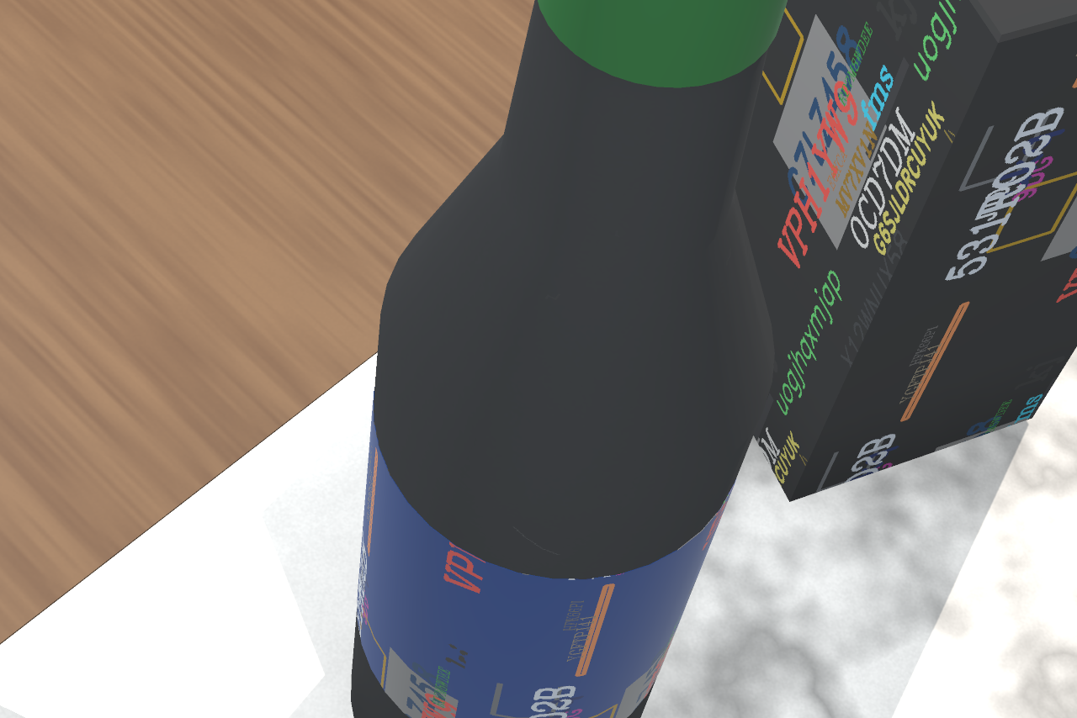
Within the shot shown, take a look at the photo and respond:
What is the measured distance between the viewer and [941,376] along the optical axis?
0.428 m

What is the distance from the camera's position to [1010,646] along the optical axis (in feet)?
1.450

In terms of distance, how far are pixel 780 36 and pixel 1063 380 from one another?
0.444ft

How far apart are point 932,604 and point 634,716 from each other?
9.0cm

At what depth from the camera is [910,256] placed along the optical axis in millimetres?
374

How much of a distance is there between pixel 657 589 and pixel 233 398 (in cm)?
15.7

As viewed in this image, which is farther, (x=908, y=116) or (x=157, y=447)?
(x=157, y=447)

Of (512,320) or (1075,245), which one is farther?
(1075,245)

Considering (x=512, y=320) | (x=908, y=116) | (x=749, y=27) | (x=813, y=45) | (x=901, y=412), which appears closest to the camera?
(x=749, y=27)

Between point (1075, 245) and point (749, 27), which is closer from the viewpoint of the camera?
point (749, 27)

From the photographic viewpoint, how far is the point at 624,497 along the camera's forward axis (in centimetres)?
29.1

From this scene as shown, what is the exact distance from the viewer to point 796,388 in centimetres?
43.2

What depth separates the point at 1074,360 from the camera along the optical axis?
48.4 cm

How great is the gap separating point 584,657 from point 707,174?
112 mm

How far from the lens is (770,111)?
0.406m

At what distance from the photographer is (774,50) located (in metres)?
0.396

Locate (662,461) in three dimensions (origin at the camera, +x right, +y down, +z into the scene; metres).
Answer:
(0.018, 0.015, 0.289)

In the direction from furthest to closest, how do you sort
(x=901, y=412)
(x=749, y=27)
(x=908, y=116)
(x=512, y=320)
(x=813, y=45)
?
(x=901, y=412), (x=813, y=45), (x=908, y=116), (x=512, y=320), (x=749, y=27)

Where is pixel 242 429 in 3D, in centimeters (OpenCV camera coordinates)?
(-6.5, 1.5, 44.9)

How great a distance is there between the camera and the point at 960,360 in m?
0.425

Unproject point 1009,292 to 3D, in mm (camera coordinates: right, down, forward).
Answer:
(94, -13, 406)

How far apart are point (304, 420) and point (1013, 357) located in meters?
0.155

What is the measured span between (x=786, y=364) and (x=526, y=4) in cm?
14.1
